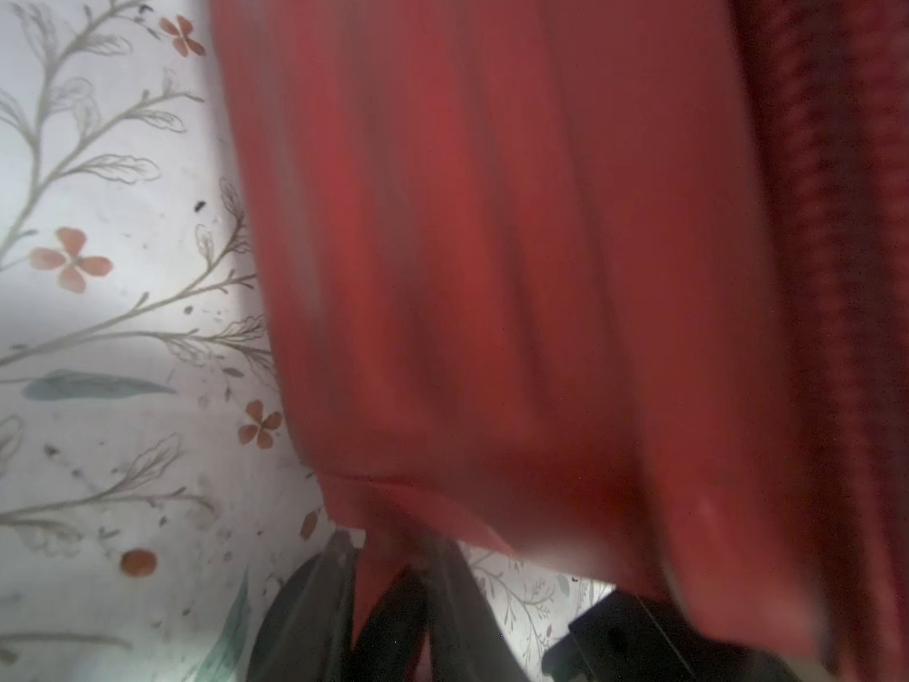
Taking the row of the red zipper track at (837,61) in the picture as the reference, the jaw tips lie below it.
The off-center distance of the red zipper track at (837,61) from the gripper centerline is 5.2 centimetres right.
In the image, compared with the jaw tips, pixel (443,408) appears higher.
